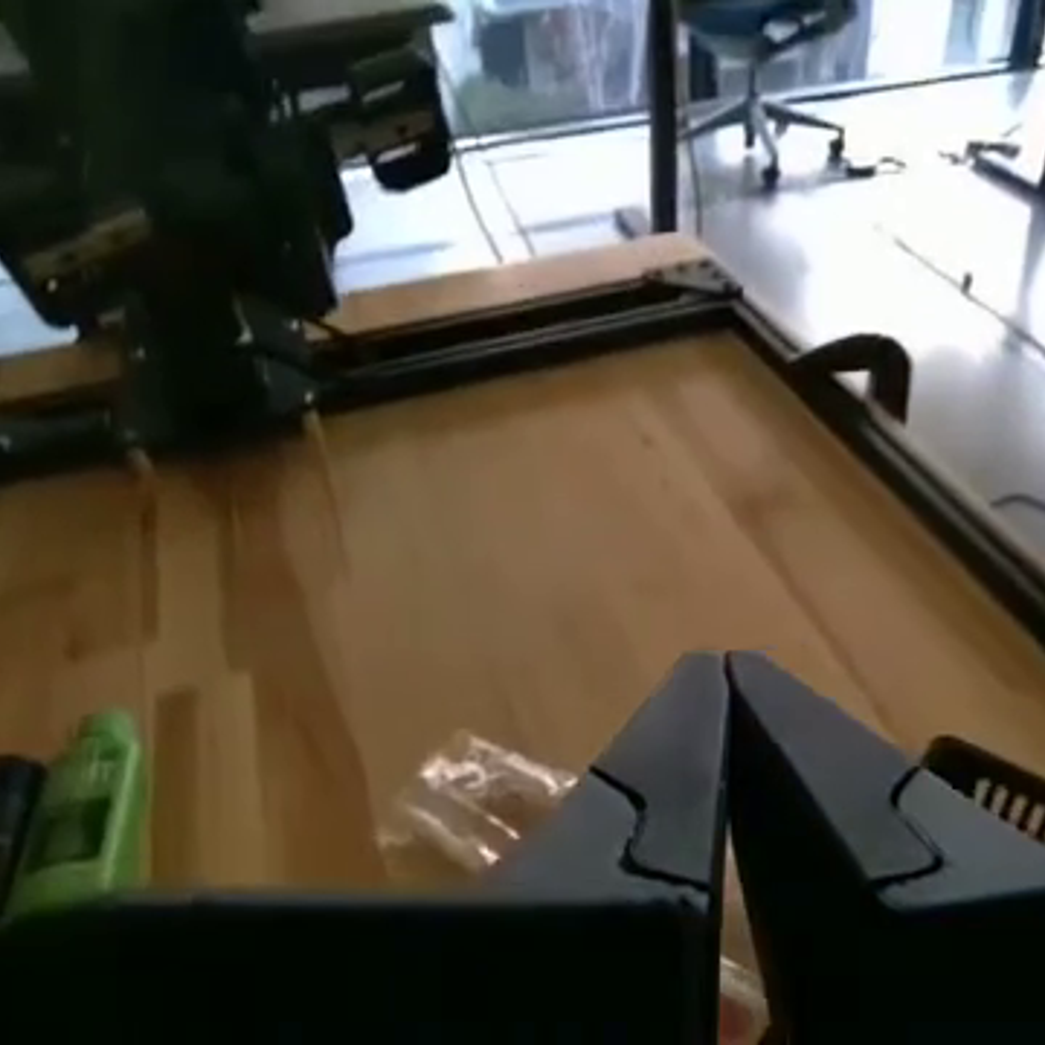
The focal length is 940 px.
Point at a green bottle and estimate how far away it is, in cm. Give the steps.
Location: (82, 860)
Edges: (39, 806), (140, 835)
Span in pixels = sqrt((140 - 39)**2 + (835 - 806)**2) = 105 px
Actual span ~ 4.1 cm
Depth = focal length * actual span / span in pixels = 940 * 4.1 / 105 = 36.7 cm
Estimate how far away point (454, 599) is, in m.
0.491
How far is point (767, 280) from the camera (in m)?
2.708
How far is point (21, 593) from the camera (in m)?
0.501
